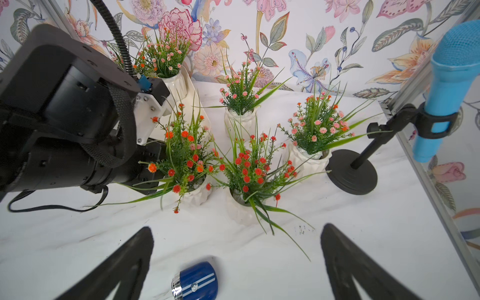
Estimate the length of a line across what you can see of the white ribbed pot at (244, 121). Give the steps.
Real size ≈ 8.4 cm
Opposite edges: (224, 122), (256, 124)
Apparent size = √((256 - 224)² + (124 - 122)²) = 32 px
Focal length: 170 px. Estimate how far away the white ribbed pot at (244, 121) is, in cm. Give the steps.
Depth = focal length × real size / apparent size = 170 × 8.4 / 32 = 44.6 cm
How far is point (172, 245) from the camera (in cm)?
32.5
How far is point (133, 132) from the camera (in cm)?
14.4
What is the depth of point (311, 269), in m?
0.302
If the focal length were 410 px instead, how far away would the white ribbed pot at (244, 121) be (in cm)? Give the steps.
Depth = focal length × real size / apparent size = 410 × 8.4 / 32 = 107.6 cm
